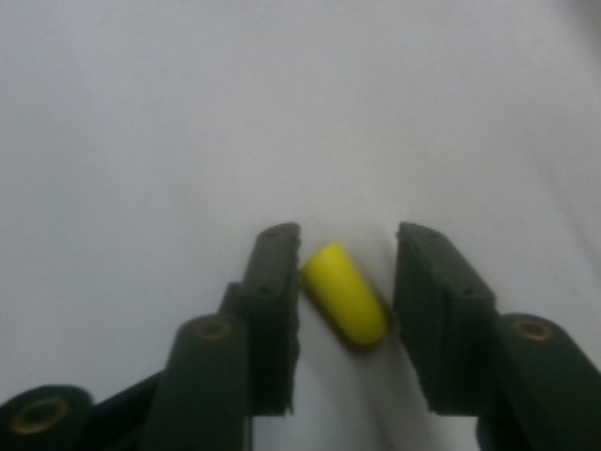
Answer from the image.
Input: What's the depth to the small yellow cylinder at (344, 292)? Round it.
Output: about 11 centimetres
